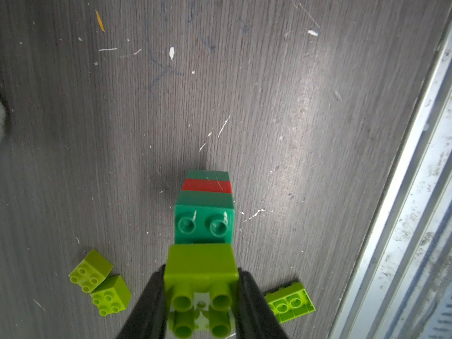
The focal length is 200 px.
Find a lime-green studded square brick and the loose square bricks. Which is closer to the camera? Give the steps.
Lime-green studded square brick: at (201, 268), depth ≈ 8.4 cm
Loose square bricks: at (111, 294), depth ≈ 22.4 cm
Depths: 8.4 < 22.4
Answer: lime-green studded square brick
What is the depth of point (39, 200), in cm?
22.1
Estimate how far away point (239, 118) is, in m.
0.182
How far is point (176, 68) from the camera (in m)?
0.174
